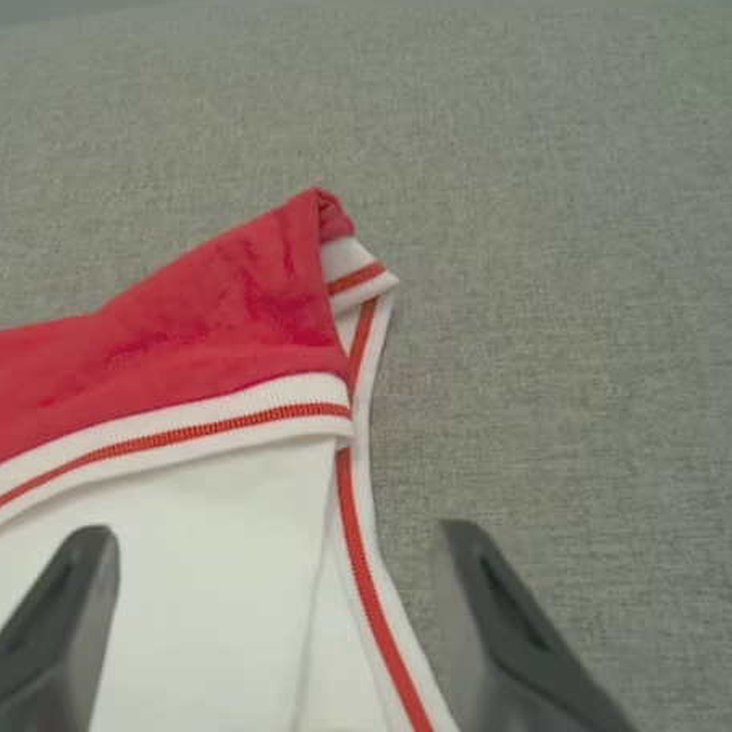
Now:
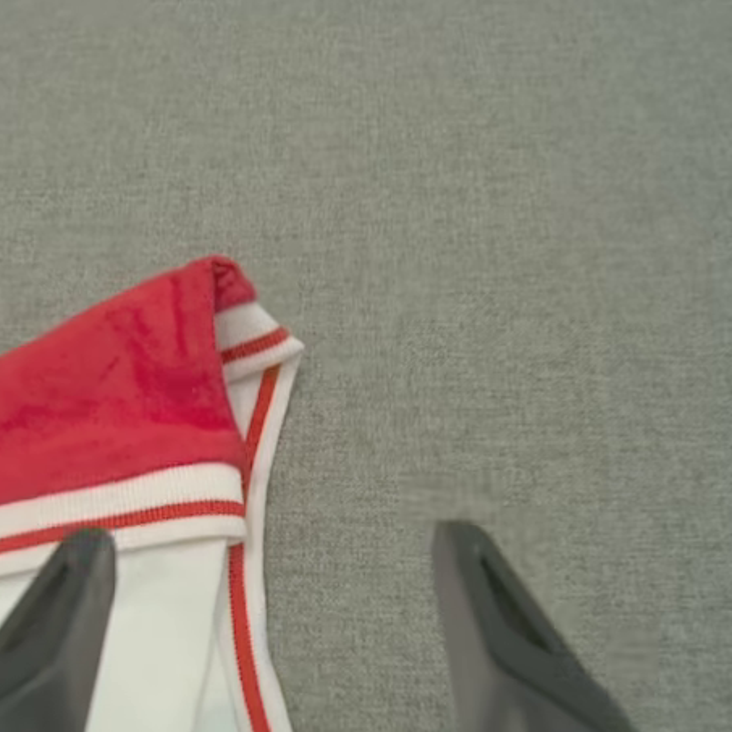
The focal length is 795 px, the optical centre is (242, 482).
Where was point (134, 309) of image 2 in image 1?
[244, 240]
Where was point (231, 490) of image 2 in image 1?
[340, 397]
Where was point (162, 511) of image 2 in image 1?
[275, 413]
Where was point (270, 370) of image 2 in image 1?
[369, 302]
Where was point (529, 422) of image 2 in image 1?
[621, 343]
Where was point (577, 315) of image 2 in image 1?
[659, 253]
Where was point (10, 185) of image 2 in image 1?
[114, 180]
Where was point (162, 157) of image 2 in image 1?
[253, 151]
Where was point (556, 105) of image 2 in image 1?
[620, 89]
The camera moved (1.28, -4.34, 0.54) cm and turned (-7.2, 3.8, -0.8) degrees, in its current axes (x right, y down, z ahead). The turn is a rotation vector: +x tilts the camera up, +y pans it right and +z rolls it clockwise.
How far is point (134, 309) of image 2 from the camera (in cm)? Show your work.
Match in image 1: (244, 240)
Lens distortion: small
Without the rotation = (244, 240) rotated by (7.2, -3.8, 0.8) degrees = (194, 125)
Shift in y = 125 - 309 = -184 px
Pixels from centre = 125 - 482 = -357 px
Depth = (focal length * move down - pixels from centre * move ahead) / shift = (795 * (-4.34) - (-357) * 0.54) / (-184) = (-3450.3 - (-192.78)) / (-184) = -3257.52 / (-184) = 17.7 cm
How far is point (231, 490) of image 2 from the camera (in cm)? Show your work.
Match in image 1: (340, 397)
Lens distortion: small
Without the rotation = (340, 397) rotated by (7.2, -3.8, 0.8) degrees = (290, 296)
Shift in y = 296 - 490 = -194 px
Pixels from centre = 296 - 482 = -186 px
Depth = (focal length * move down - pixels from centre * move ahead) / shift = (795 * (-4.34) - (-186) * 0.54) / (-194) = (-3450.3 - (-100.44)) / (-194) = -3349.86 / (-194) = 17.3 cm
